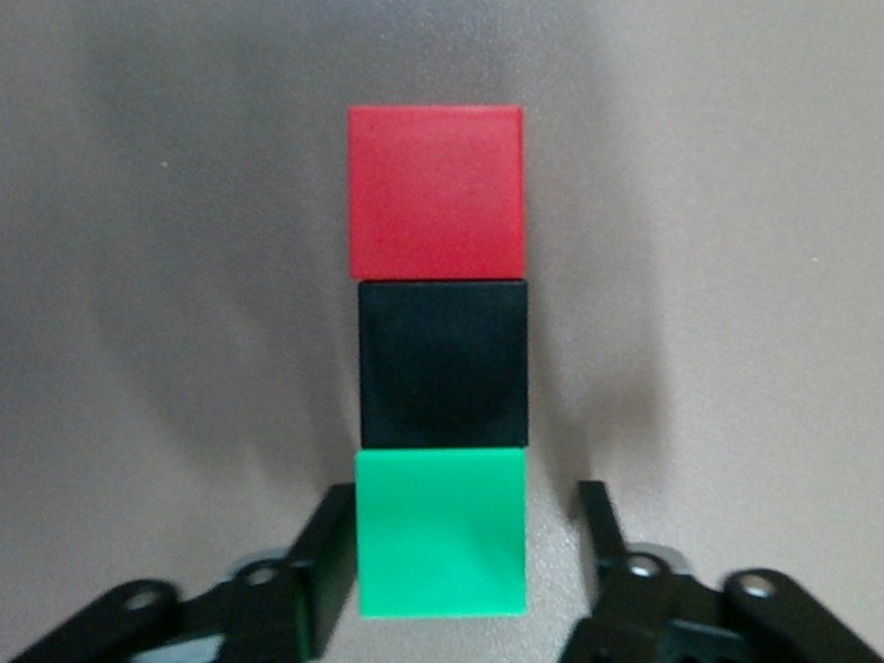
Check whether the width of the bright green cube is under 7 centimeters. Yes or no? yes
